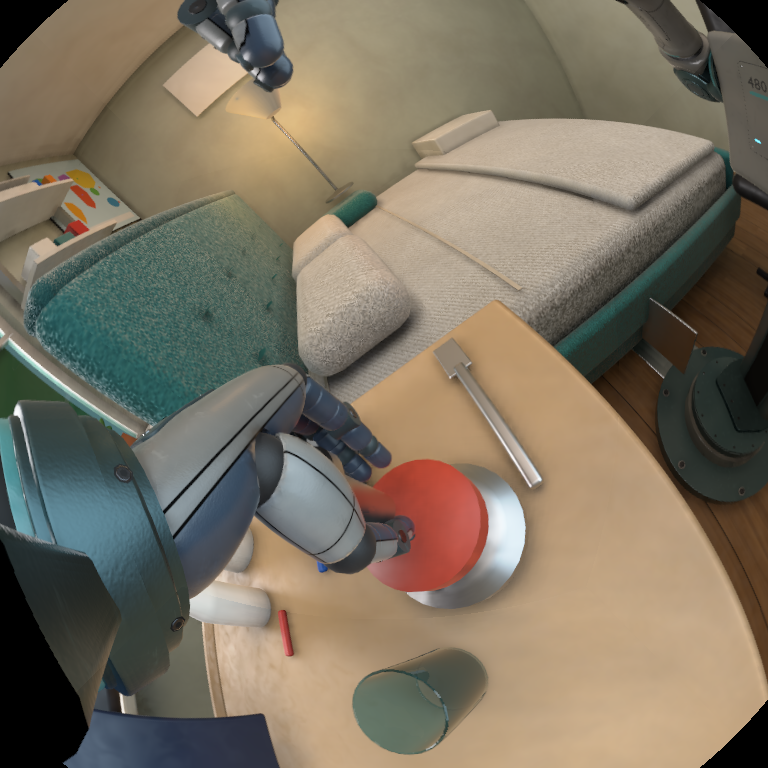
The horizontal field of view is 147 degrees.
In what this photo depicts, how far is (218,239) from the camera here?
98.2 cm

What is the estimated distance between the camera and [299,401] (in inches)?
4.30

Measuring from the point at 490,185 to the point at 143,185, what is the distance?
2.336 metres

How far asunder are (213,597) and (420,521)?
26.1cm

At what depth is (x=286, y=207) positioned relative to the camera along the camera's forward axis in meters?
1.863

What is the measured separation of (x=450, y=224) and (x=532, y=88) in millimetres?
2280

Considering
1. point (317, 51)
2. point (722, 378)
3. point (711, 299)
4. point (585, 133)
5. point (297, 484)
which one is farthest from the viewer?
point (317, 51)

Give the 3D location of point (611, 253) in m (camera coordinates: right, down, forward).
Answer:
(0.575, -0.330, 0.553)

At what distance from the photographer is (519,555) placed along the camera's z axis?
0.174 m

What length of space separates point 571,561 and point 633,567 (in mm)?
50

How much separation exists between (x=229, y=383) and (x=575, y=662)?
27.0 cm

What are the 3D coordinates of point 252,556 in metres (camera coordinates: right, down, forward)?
(-0.186, 0.244, 0.347)

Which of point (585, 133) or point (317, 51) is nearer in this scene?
point (585, 133)

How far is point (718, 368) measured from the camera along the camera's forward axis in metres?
0.493

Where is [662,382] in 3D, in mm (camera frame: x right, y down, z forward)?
(918, -5, 686)

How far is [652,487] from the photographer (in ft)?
0.492

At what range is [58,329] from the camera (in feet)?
0.921

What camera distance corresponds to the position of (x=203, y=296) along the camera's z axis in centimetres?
70.0

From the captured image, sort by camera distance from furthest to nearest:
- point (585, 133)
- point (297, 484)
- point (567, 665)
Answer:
point (585, 133)
point (567, 665)
point (297, 484)

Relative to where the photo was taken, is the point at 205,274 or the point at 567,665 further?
the point at 205,274

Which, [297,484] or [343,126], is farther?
[343,126]

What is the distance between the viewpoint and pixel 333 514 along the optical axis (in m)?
0.082

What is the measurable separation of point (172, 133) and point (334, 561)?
258.9cm
